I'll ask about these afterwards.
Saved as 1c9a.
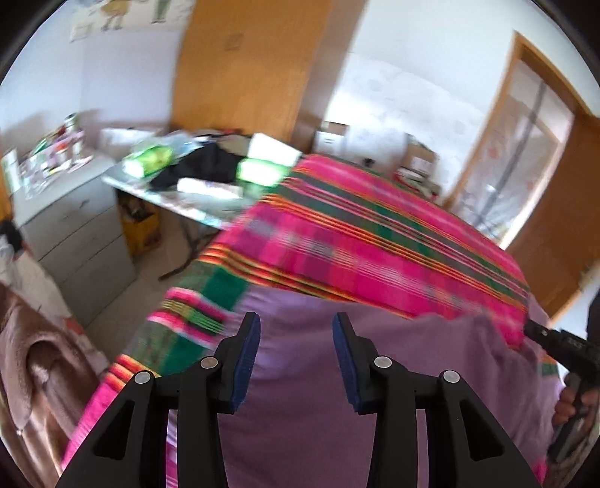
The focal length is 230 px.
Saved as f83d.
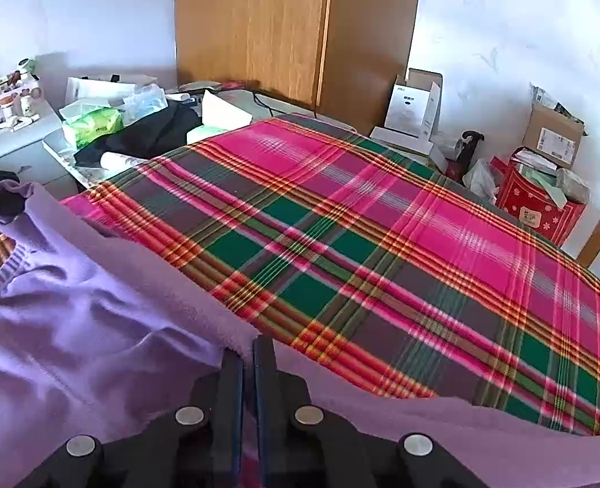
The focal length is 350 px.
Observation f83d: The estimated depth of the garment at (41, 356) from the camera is 18.4 centimeters.
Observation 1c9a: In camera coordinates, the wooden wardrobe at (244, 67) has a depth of 78.1 centimeters.
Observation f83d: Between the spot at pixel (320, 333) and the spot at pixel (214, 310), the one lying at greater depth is the spot at pixel (320, 333).
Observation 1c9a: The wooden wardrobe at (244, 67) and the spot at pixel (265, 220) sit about 99.5 centimeters from each other.
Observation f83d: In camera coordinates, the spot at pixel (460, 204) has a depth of 42.0 centimeters.
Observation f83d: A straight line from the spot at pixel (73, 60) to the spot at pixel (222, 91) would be 69.0 centimeters long.
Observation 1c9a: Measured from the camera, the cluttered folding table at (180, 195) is 48.1 centimeters away.
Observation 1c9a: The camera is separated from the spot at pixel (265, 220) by 28.3 centimeters.
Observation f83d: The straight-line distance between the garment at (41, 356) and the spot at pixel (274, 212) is 25.0 centimeters.
